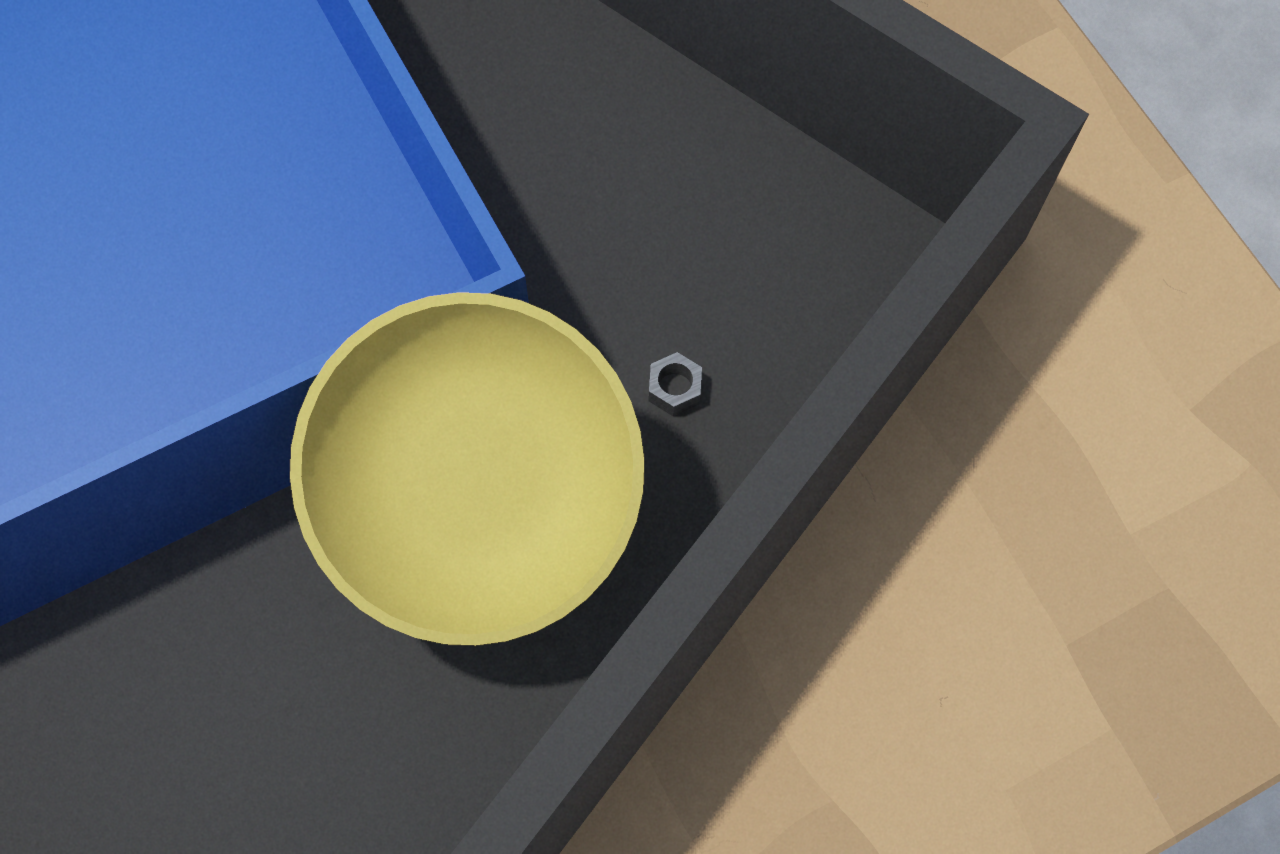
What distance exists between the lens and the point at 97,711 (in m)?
0.447

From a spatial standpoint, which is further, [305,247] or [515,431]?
[305,247]

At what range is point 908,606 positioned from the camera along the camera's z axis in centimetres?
46.4

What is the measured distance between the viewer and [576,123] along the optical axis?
52.1 centimetres

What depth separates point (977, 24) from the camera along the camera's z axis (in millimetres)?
541

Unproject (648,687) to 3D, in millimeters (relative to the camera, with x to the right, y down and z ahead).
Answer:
(2, 64, 379)

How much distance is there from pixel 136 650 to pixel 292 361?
0.329ft

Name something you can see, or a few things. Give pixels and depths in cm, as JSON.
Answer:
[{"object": "bowl", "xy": [467, 468], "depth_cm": 43.4}]

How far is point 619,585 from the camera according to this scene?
1.517 ft

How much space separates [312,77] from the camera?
523mm

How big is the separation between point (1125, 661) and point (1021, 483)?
0.062 metres

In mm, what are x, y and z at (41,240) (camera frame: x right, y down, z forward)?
(-195, -61, 500)

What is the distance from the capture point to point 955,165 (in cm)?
47.9

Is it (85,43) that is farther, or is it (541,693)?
(85,43)

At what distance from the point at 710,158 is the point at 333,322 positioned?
0.137 meters

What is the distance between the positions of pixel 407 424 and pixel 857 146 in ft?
0.592

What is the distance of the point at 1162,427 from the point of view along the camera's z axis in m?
0.486
